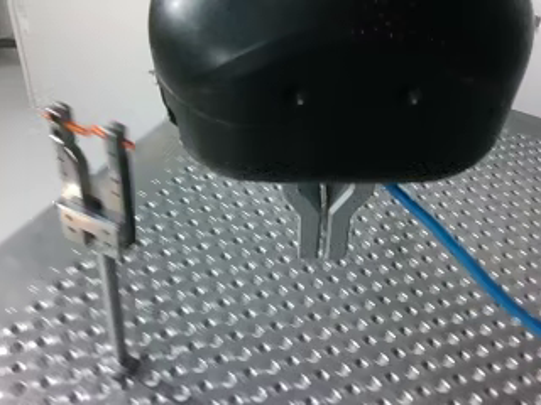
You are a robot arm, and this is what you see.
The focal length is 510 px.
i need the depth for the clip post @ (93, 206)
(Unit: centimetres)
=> The clip post @ (93, 206) sits about 22.7 cm away.
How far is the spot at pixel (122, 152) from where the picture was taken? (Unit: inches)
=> Estimated at 8.1 in.
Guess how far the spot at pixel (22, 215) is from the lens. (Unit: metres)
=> Approximately 1.361 m.
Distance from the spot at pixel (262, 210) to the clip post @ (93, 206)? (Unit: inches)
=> Close to 8.6 in.
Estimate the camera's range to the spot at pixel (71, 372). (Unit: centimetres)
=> I'd estimate 30.1 cm.
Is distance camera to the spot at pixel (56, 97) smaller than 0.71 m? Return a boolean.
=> false
